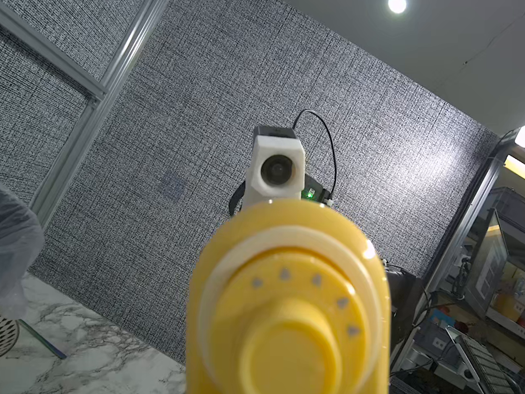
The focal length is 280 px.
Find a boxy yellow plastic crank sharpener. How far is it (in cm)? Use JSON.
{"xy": [288, 319], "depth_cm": 5.7}
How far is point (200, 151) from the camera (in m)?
0.756
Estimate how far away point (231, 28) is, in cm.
75.7
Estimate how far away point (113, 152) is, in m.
0.751
